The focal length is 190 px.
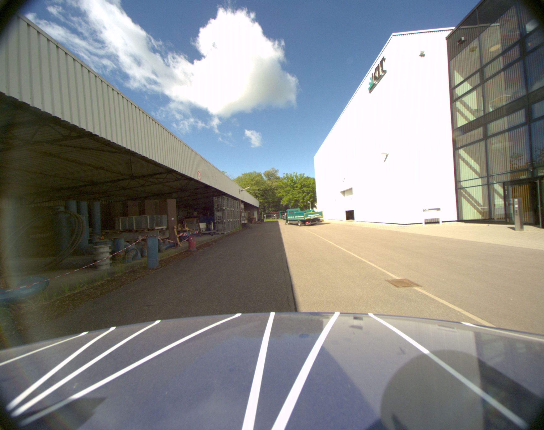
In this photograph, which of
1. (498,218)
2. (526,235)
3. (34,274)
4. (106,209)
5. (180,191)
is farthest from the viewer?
(180,191)

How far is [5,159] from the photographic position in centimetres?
872

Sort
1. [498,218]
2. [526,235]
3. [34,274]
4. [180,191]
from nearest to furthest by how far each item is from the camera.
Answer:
[34,274] → [526,235] → [498,218] → [180,191]

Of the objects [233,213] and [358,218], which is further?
[358,218]

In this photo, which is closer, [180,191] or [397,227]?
[397,227]

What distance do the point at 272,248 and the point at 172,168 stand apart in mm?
6073

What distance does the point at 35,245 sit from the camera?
9464mm

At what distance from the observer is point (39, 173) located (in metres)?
10.9

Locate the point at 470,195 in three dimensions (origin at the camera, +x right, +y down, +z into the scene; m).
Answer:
(14.75, -1.60, 14.29)

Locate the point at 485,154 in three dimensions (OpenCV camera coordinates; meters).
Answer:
(15.77, -4.67, 14.18)

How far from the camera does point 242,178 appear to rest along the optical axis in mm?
67914

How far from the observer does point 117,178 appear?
1386 cm

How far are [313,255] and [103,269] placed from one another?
7.28 metres

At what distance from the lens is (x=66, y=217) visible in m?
6.89

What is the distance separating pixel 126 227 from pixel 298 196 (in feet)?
176

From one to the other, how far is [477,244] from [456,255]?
230 centimetres

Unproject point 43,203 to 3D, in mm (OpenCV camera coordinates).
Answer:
(-17030, -1025, 14155)

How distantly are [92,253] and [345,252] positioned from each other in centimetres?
981

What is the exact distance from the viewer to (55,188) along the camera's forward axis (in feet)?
45.9

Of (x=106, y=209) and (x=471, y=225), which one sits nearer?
(x=106, y=209)

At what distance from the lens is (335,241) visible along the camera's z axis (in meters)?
11.4

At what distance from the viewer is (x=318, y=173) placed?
4232 centimetres

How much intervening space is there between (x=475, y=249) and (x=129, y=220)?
14430mm
